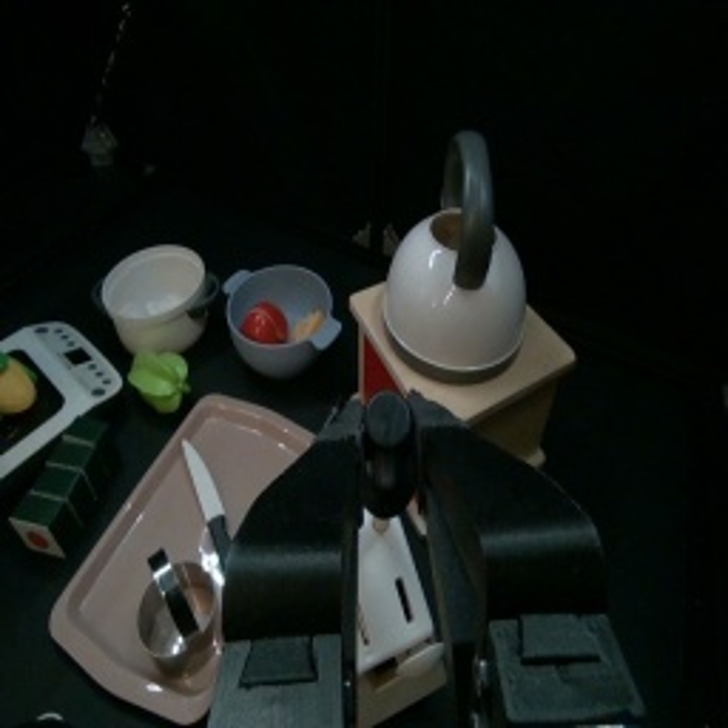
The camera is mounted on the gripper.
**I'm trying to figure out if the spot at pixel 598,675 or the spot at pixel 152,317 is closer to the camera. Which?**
From the camera's viewpoint, the closer of the spot at pixel 598,675 and the spot at pixel 152,317 is the spot at pixel 598,675.

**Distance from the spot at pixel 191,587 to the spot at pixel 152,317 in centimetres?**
Measured in 3D, the distance from the spot at pixel 152,317 to the spot at pixel 191,587 is 24.5 cm.

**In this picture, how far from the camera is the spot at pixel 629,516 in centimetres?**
The camera sees the spot at pixel 629,516 at a depth of 41.7 cm.

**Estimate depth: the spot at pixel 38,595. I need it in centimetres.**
The range from the camera to the spot at pixel 38,595 is 36.8 cm.

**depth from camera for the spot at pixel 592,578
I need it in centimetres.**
The estimated depth of the spot at pixel 592,578 from the camera is 7.2 cm.

